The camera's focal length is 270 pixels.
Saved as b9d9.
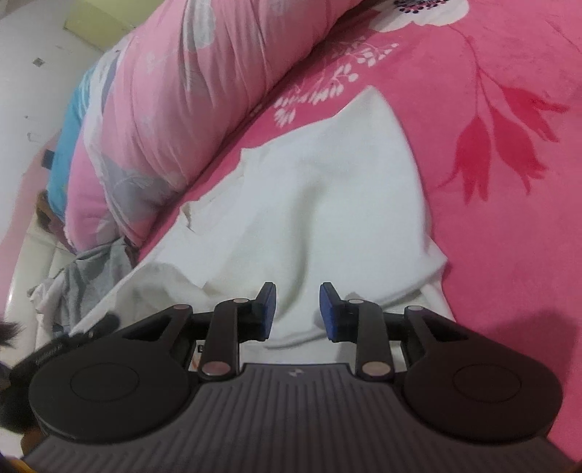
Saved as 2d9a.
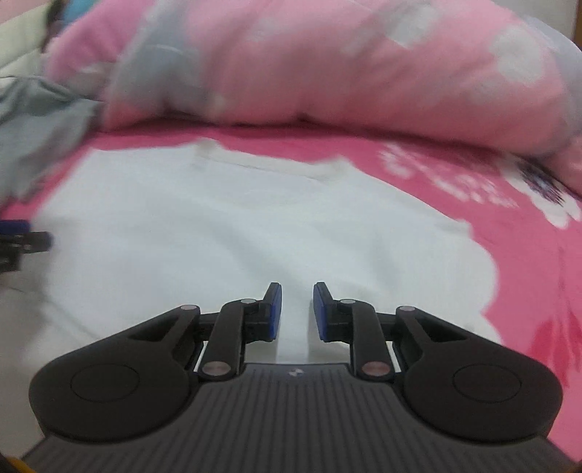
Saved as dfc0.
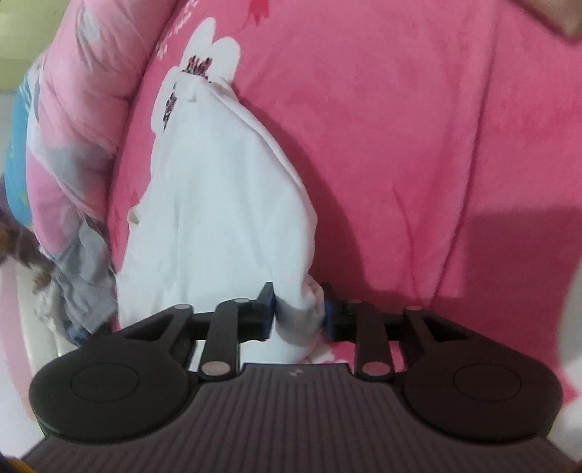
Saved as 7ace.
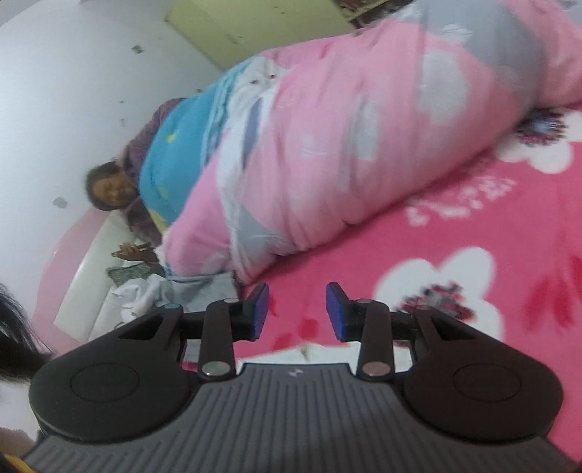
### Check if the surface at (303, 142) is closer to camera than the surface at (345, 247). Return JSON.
{"value": true}

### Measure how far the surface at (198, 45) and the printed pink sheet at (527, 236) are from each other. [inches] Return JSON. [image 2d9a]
{"value_in": 17.2}

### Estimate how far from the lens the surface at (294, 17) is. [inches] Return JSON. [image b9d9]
{"value_in": 12.0}

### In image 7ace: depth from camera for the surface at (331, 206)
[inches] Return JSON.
{"value_in": 18.0}

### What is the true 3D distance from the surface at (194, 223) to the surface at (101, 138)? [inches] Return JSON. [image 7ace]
{"value_in": 44.5}

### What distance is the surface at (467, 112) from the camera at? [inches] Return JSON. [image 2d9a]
{"value_in": 10.7}

